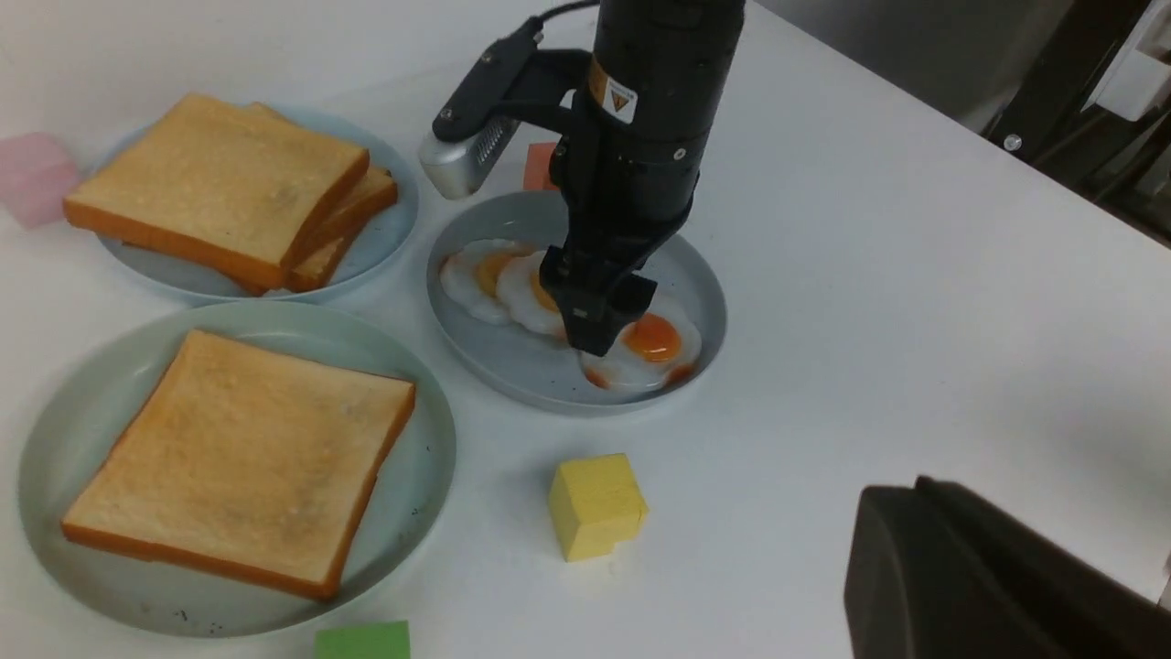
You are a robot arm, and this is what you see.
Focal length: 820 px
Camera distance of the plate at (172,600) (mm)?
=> 347 millimeters
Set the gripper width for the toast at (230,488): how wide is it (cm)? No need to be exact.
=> 11 centimeters
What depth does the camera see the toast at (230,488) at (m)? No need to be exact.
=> 0.36 meters
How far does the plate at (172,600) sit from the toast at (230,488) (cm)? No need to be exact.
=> 5 centimeters
